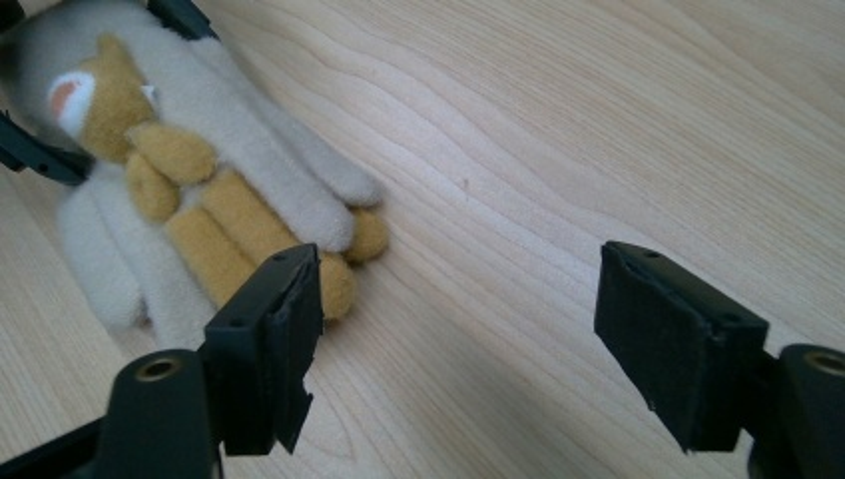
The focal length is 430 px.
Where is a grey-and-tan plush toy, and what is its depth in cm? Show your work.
Position in the image: (218, 184)
Edges: (61, 212), (298, 123)
Size in pixels = sqrt((298 - 61)**2 + (212 - 123)**2) = 253 px
Real size ~ 9.9 cm
Distance from the camera = focal length * real size / size in pixels = 430 * 9.9 / 253 = 16.8 cm
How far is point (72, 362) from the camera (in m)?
0.167
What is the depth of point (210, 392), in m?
0.062
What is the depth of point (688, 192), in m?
0.168
